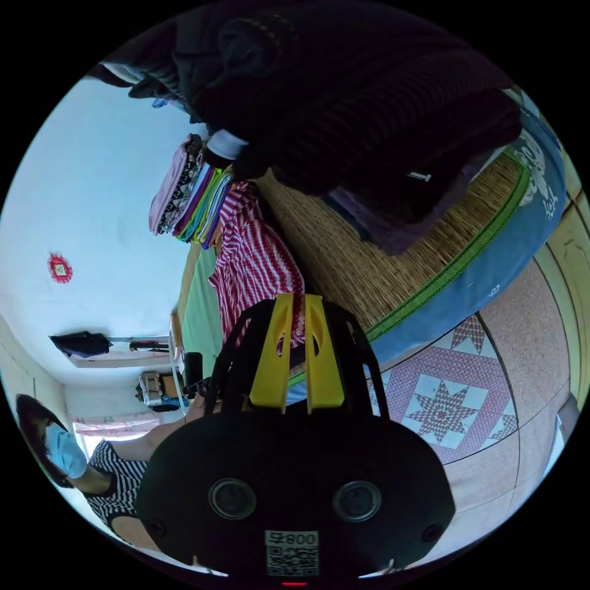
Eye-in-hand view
is the spot at pixel (306, 275) closer than 30 inches to the camera
(Y/N)

Y

Could you estimate how far the spot at pixel (408, 281) is from the camera? Round it.

approximately 8 inches

Need depth of the spot at pixel (308, 238) from the camera. Round it.

approximately 14 inches

What is the direct line distance between the spot at pixel (161, 409) and the spot at pixel (308, 238)? Round it.

approximately 184 inches

